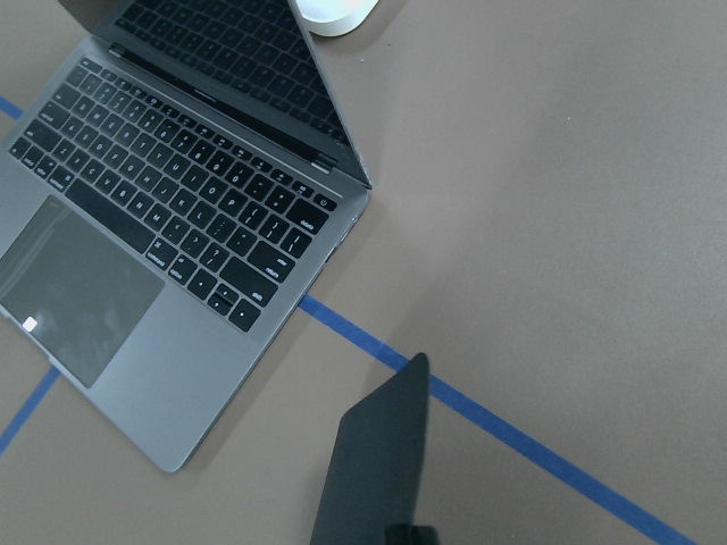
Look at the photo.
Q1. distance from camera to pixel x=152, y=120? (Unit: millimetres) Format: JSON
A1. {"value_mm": 413}

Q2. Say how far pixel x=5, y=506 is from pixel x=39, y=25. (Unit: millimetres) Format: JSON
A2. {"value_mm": 427}

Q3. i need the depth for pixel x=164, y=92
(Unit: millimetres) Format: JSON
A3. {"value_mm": 419}

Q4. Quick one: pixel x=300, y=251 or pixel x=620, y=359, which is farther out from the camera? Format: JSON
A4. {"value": "pixel x=300, y=251"}

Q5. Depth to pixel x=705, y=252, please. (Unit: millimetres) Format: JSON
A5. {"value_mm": 281}

